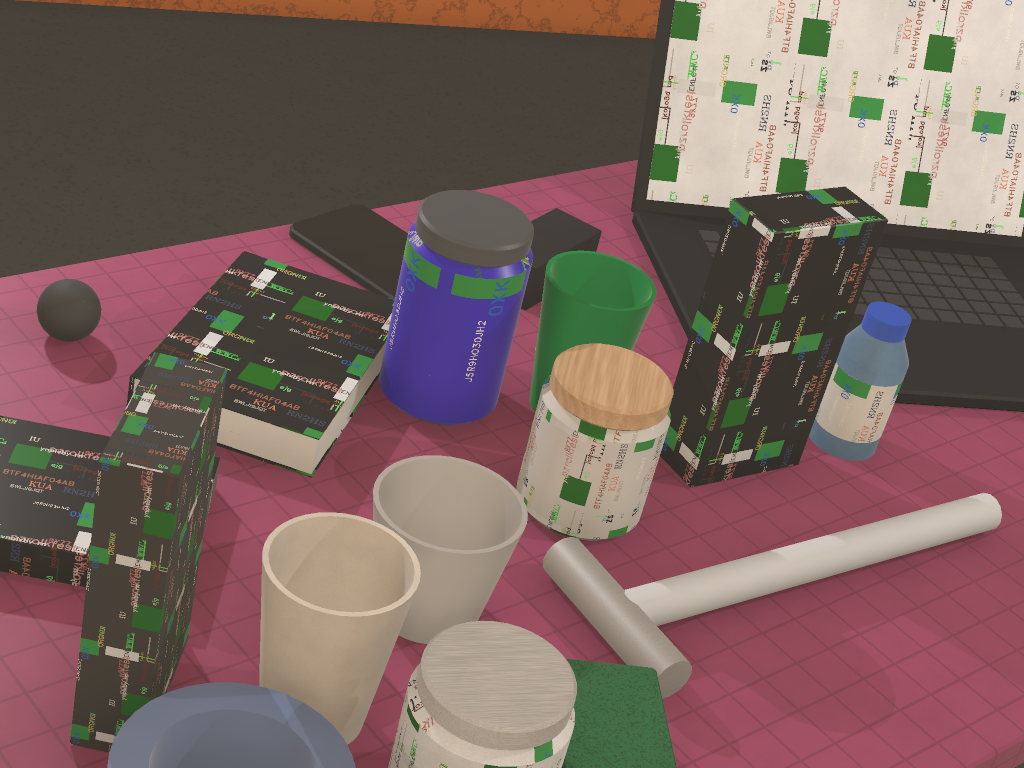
### What's the z-distance of the laptop @ (865, 129) from the camera?
Around 147.0 cm

### Depth comparison between pixel (111, 615) and the cup @ (449, 520): which is farther?
The cup @ (449, 520)

### how far between pixel (781, 277) and the cup @ (449, 520)
Around 25.2 cm

### Camera-to-book @ (283, 357) range?
Around 112.4 cm

### is the box @ (146, 544) further away than 100 cm from cam
Answer yes or no.
No

### How much distance separates the camera from pixel (806, 640)?
Around 104.6 cm

### what depth is pixel (781, 277) at
Around 107.5 cm

